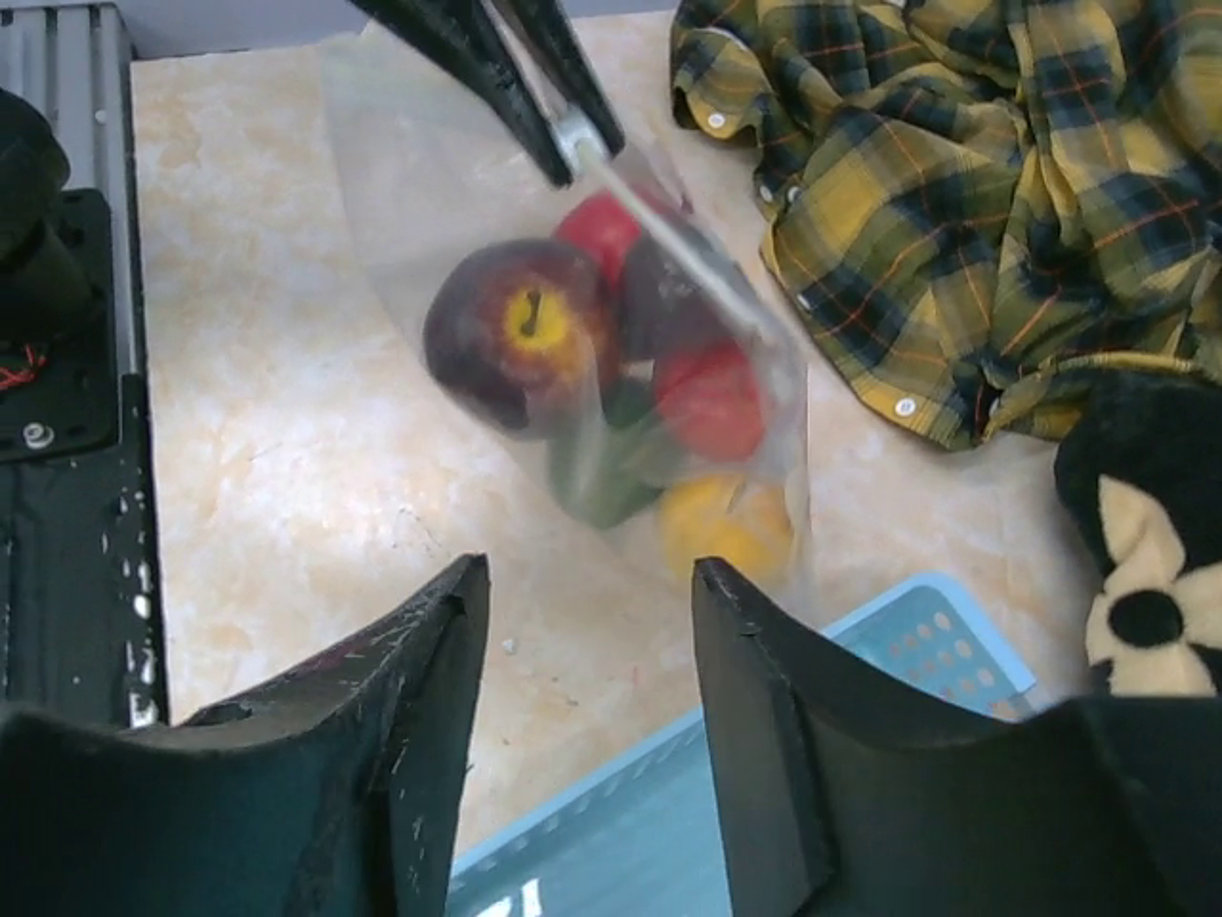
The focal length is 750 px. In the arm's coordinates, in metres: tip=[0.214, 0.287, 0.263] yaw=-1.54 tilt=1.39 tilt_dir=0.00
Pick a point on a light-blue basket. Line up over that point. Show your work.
Light-blue basket: pixel (625, 841)
Spot straight below the gripper: (535, 756)
Gap right in the image ≈ 0.043 m
Gap up in the image ≈ -0.037 m
Image right, in the arm's axes = (cos(yaw), sin(yaw)) = (cos(-1.54), sin(-1.54)) = (0.031, -1.000)
Image up, in the arm's axes = (-sin(yaw), cos(yaw)) = (1.000, 0.031)
Move = gap right · image right + gap up · image up = 0.043 · (0.031, -1.000) + (-0.037) · (1.000, 0.031) = (-0.036, -0.044) m
Goal = tip + move = (0.214, 0.287) + (-0.036, -0.044) = (0.178, 0.243) m
Length of the move = √((-0.036)² + (-0.044)²) = 0.057 m
Lined up to begin with (within 0.02 m)? 0.057 ≥ 0.02, so no
